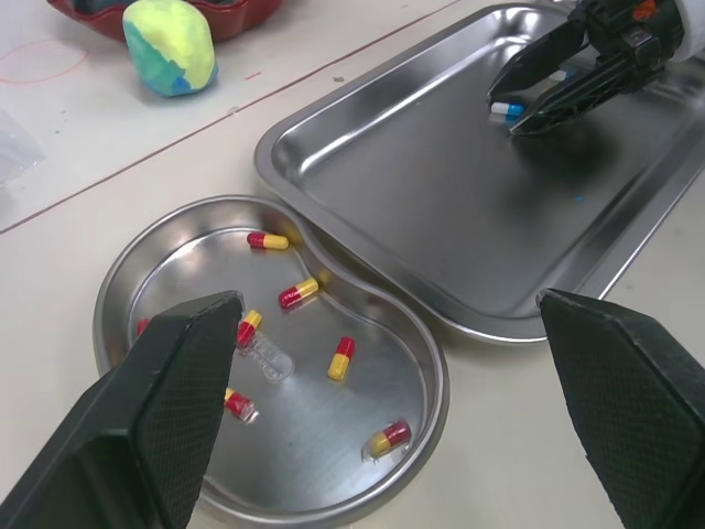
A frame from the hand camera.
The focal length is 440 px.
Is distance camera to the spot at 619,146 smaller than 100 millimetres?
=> No.
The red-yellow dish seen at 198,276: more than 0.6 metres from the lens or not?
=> No.
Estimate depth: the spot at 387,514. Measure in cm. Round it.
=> Approximately 15 centimetres.
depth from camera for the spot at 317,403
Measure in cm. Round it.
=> Somewhere near 18 centimetres.
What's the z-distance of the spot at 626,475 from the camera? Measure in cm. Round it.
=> About 7 centimetres.
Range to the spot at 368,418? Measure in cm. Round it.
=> Estimated at 18 centimetres.
